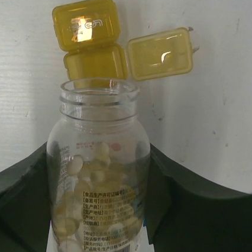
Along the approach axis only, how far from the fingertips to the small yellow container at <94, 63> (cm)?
4.5 centimeters
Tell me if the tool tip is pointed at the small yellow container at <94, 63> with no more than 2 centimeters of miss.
No
